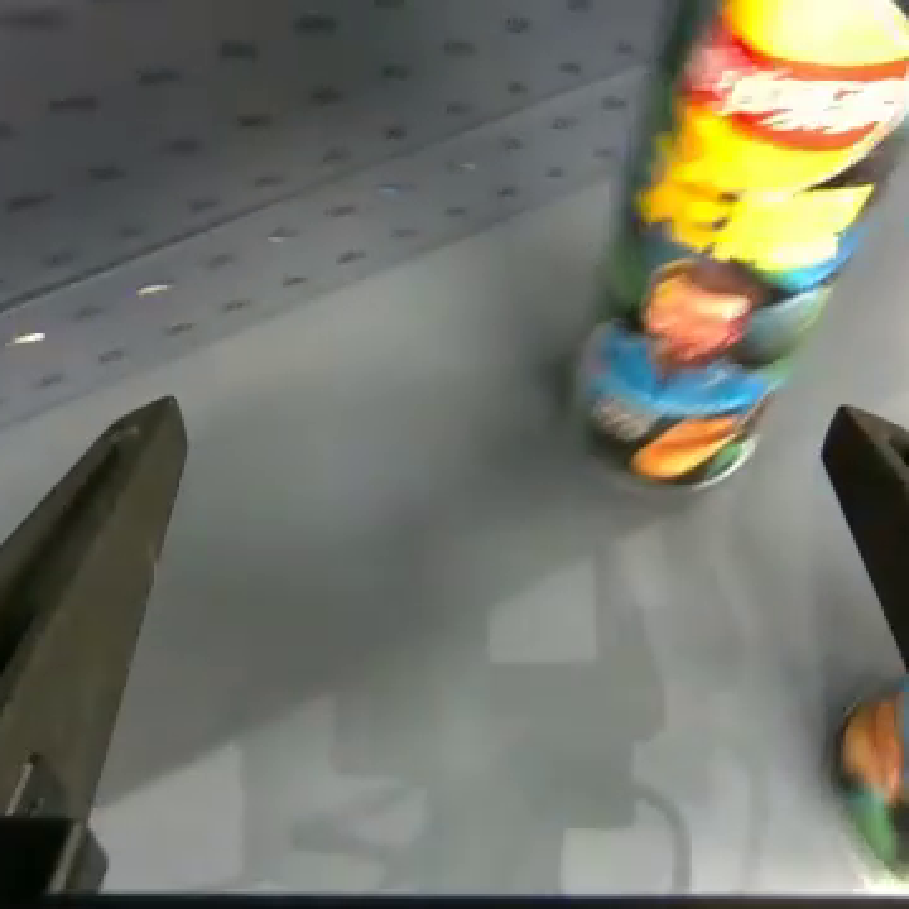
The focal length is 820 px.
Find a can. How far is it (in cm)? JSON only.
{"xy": [794, 79], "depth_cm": 15.9}
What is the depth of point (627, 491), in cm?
29.5
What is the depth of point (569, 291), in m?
0.347
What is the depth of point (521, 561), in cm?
28.2
